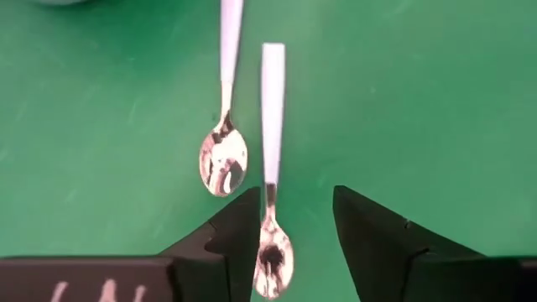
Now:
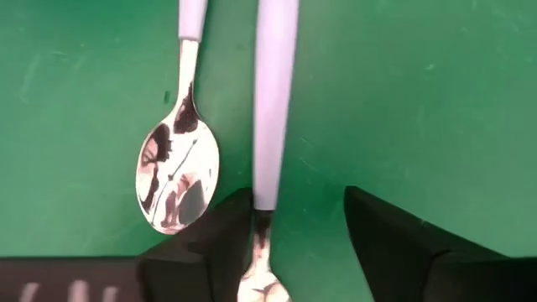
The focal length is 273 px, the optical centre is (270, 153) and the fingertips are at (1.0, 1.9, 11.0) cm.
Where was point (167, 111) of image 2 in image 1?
[215, 124]
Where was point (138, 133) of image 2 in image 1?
[197, 137]
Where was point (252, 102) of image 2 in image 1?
[261, 119]
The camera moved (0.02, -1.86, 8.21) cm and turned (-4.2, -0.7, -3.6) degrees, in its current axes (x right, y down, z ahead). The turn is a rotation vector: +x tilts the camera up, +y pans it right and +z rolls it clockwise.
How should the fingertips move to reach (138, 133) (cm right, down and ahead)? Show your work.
Match in image 1: (197, 137)
Lens distortion: small
Without the rotation = (197, 137) rotated by (4.2, 0.7, 3.6) degrees = (202, 112)
Parallax in x = 202 - 138 = 64 px
Pixels from centre = 202 - 270 = -68 px
Depth = (focal length * move right - pixels from centre * move ahead) / parallax = (273 * 0.02 - (-68) * 8.21) / 64 = (5.46 - (-558.28)) / 64 = 563.74 / 64 = 8.8 cm
Right of the camera = (x - centre x) * depth / focal length = (138 - 270) * 8.8 / 273 = -4.3 cm
Down from the camera = (y - centre y) * depth / focal length = (133 - 153) * 8.8 / 273 = -0.6 cm
Offset = (right, down, depth) - fingertips = (-4.3, -0.6, 8.8) - (1.0, 1.9, 11.0) = (-5.3, -2.5, -2.2) cm
Between the fingers? no
